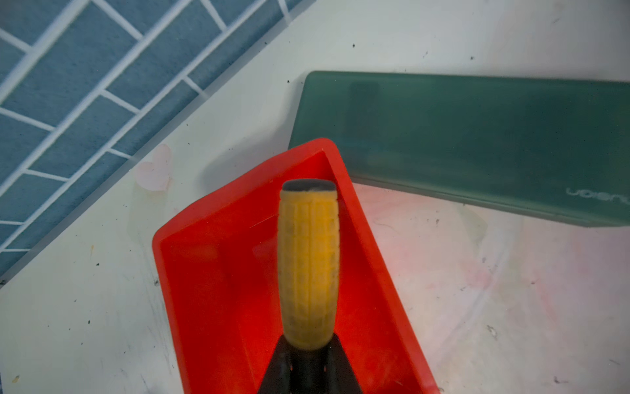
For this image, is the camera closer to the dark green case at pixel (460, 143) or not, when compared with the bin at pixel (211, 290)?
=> Yes.
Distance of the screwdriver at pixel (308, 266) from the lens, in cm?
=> 6.7 cm.
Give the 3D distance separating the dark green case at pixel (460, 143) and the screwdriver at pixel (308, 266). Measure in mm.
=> 129 mm.
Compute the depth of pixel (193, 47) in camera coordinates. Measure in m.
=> 0.209 m.
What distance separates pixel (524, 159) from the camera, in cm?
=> 12.6 cm.
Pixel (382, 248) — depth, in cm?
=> 16.1 cm.
